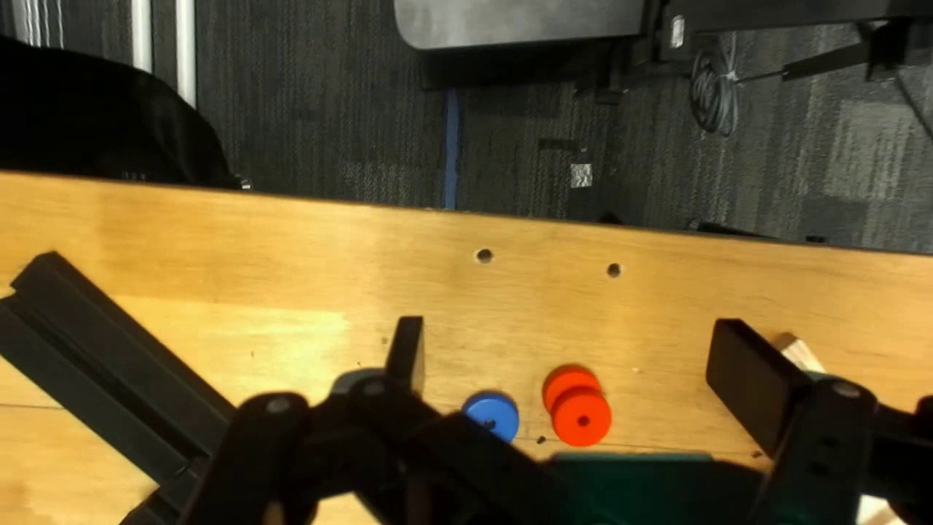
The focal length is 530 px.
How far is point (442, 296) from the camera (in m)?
0.32
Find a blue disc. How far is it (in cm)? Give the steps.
Position in the image: (490, 409)
Endpoints: (472, 396), (518, 427)
Size in pixels = √((518 - 472)² + (427 - 396)²) = 55 px
Physical size ≈ 3.4 cm
Distance = focal length · physical size / size in pixels = 530 · 3.4 / 55 = 32.8 cm
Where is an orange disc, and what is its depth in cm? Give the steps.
Position in the image: (581, 416)
Endpoints: (552, 417), (611, 417)
Size in pixels = 611 - 552 = 59 px
Physical size ≈ 3.6 cm
Distance = focal length · physical size / size in pixels = 530 · 3.6 / 59 = 32.3 cm
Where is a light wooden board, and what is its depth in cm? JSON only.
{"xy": [270, 283], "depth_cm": 32.0}
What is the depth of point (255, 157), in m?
1.15
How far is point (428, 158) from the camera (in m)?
1.16
